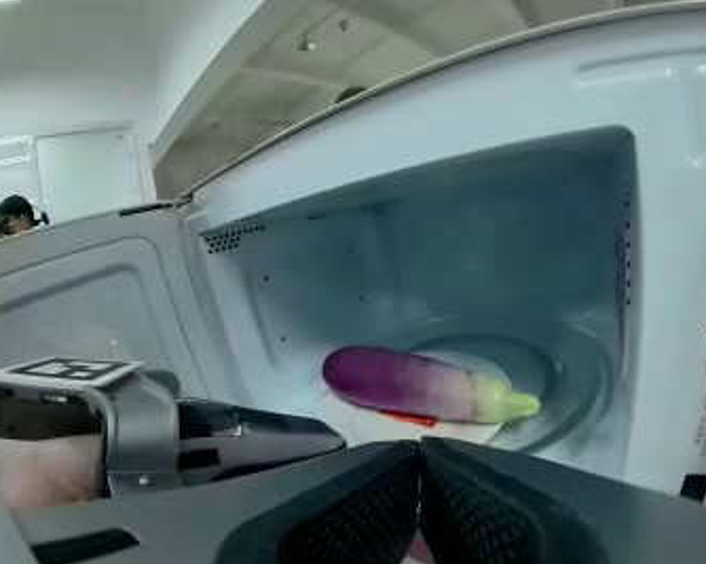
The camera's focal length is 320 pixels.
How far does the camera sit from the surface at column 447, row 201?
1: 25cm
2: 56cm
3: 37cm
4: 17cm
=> 3
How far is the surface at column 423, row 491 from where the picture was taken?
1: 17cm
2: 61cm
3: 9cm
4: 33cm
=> 3
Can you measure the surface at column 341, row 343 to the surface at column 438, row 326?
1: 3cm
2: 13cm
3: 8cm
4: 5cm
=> 2
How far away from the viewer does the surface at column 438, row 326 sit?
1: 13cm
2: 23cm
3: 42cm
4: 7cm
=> 3
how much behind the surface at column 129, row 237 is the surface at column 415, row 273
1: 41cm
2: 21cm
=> 2
